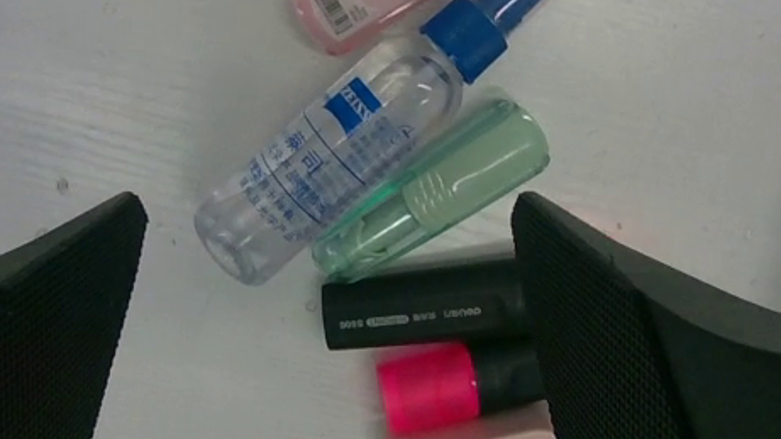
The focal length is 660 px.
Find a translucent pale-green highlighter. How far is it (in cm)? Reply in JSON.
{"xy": [493, 151], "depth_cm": 20.9}
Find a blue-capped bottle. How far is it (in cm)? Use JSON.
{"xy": [354, 136], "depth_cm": 18.9}
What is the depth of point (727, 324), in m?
0.07
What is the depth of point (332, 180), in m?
0.19
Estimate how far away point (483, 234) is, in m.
0.23
